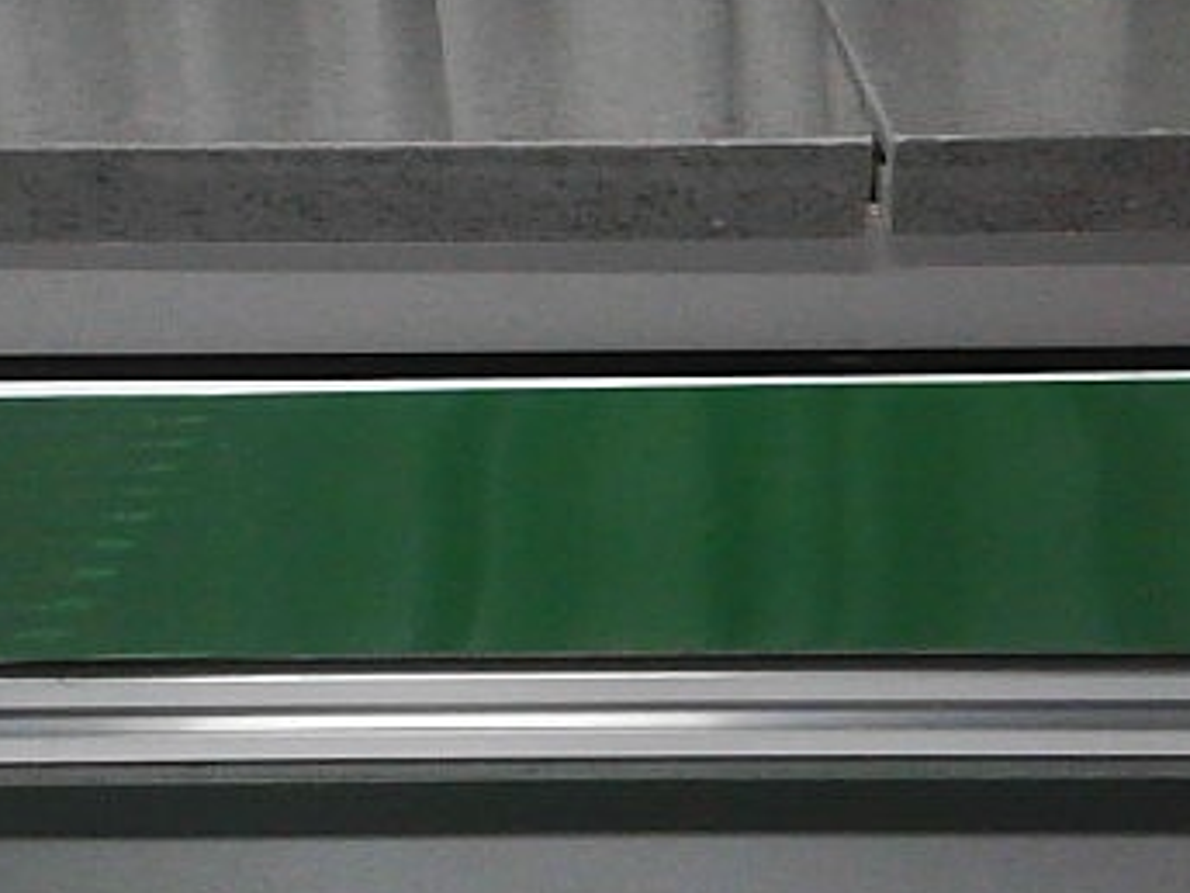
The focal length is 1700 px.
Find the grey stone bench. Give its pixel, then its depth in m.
(1184, 147), 0.634 m
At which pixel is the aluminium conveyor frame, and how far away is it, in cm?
(1146, 714), 34.5 cm
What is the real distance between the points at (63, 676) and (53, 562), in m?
0.047
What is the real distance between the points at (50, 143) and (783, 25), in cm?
70.2
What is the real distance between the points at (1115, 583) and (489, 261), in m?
0.375
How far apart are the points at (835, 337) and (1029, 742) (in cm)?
36.1
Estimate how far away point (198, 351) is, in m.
0.697
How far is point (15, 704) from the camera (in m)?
0.349
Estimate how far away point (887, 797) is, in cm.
41.2
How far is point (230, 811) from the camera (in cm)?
41.1
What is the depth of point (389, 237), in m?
0.672
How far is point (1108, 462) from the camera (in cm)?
41.6
